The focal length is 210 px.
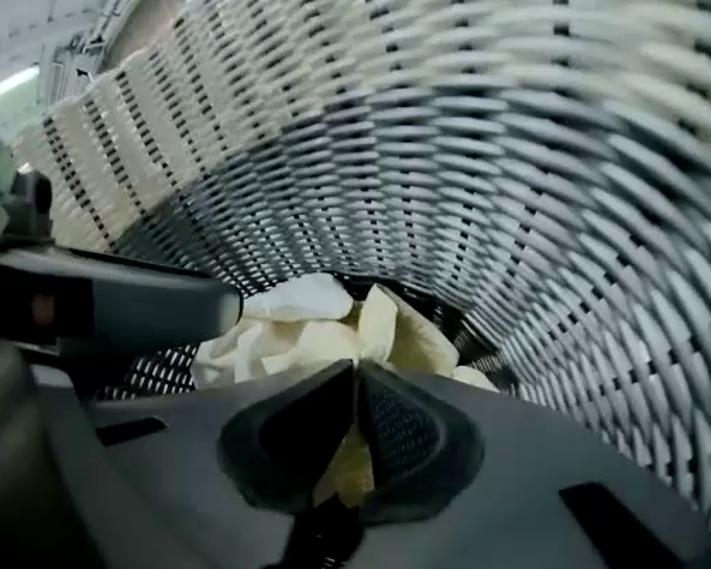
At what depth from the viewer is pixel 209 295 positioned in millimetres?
141

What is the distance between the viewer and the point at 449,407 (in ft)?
0.225

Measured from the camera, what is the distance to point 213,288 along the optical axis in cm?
14.2

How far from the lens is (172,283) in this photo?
132 millimetres

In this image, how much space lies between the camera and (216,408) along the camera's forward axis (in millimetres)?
67

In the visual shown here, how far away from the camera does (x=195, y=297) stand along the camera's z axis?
0.446 feet

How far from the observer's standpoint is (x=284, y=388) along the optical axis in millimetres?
81
